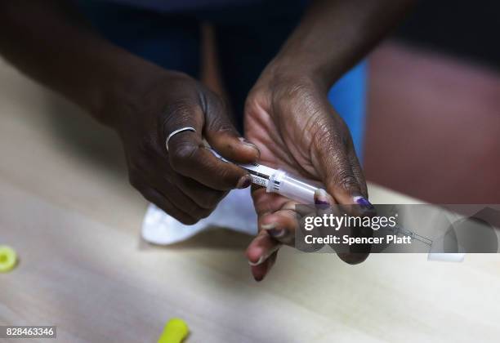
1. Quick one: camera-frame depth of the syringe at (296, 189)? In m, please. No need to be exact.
0.46 m
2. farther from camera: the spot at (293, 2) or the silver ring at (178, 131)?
The spot at (293, 2)
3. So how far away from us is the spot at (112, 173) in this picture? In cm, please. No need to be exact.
59 cm
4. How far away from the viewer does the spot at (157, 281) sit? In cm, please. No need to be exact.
51 cm
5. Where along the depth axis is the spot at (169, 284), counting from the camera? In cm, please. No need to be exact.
51 cm
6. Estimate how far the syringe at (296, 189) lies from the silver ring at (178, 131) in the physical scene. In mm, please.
79 mm
